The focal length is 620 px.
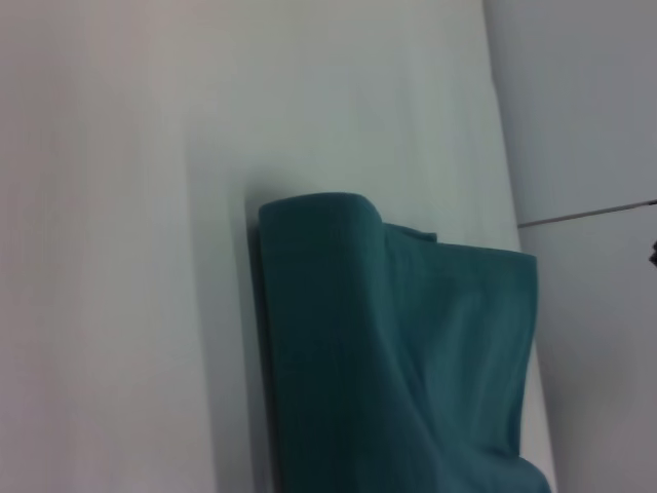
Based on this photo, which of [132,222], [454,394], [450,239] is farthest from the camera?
[450,239]

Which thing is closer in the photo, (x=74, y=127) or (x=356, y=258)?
(x=74, y=127)

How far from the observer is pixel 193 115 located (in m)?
0.228

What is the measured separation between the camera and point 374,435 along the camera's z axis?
22.3cm

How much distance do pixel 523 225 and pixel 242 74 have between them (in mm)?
662

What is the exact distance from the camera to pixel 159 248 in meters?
0.198

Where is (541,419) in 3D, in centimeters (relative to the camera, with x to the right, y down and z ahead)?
(26.2, 20.2, 75.4)

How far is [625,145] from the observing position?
804mm

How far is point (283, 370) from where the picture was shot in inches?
9.12

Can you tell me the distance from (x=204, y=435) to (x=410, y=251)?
0.458 feet

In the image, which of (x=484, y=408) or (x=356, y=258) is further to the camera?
(x=484, y=408)

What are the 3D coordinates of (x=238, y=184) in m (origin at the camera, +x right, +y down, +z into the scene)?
(-0.033, -0.026, 0.246)

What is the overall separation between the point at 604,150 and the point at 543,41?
0.175 meters

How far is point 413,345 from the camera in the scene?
281 millimetres

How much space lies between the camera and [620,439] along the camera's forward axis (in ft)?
2.558

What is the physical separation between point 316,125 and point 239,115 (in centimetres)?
7.3

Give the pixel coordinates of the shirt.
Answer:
(390, 359)

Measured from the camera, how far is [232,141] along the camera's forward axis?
0.812 ft
